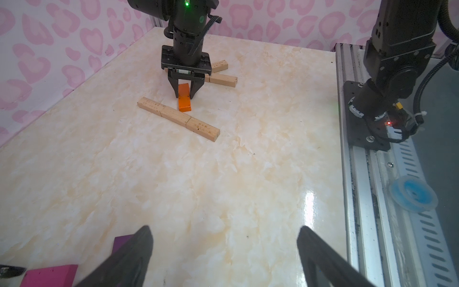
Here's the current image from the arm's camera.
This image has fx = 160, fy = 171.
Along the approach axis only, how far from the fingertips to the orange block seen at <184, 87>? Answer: 38.7 centimetres
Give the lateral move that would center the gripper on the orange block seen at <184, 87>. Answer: left 10.8 centimetres
